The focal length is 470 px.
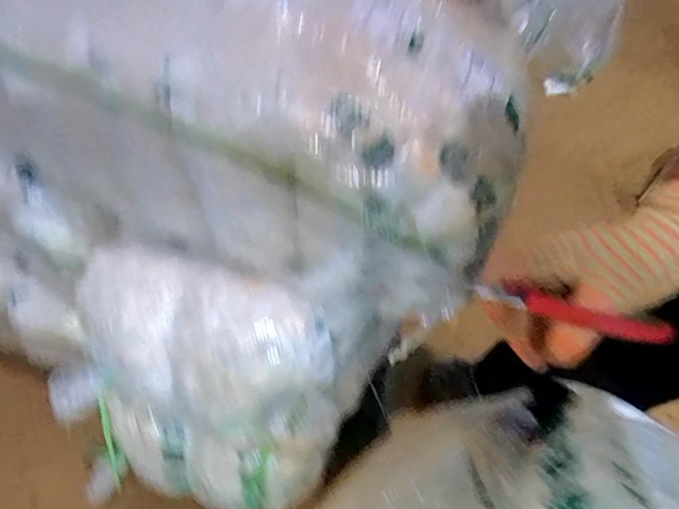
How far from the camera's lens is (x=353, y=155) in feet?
1.03

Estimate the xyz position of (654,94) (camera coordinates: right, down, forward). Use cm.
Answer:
(115.5, -58.5, 187.9)

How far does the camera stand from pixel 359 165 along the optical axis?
1.035ft

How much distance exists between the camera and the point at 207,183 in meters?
0.35

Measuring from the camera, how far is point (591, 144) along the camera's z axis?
1.90 metres

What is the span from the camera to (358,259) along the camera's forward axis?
378 mm

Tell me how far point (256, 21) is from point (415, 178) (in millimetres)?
164

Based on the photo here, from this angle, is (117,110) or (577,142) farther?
(577,142)

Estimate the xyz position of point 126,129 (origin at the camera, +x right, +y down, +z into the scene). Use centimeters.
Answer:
(-16.1, -9.4, 34.5)

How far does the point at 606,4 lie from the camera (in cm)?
53.8

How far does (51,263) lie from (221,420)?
265 mm

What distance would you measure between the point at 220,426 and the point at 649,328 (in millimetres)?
330

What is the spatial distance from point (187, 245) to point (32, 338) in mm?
338

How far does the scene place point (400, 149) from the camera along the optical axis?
12.80 inches

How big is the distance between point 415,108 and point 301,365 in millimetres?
227

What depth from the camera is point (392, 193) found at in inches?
12.87

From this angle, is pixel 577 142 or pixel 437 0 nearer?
pixel 437 0

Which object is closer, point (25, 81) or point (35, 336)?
point (25, 81)

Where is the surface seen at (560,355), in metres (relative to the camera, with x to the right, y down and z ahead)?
(0.138, 0.064, 0.304)

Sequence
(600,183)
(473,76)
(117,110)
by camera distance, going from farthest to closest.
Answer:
(600,183)
(473,76)
(117,110)

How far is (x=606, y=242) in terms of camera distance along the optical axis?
0.995ft

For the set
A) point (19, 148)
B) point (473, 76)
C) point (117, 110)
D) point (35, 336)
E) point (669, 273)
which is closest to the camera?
point (669, 273)

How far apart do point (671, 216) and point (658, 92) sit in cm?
193.3
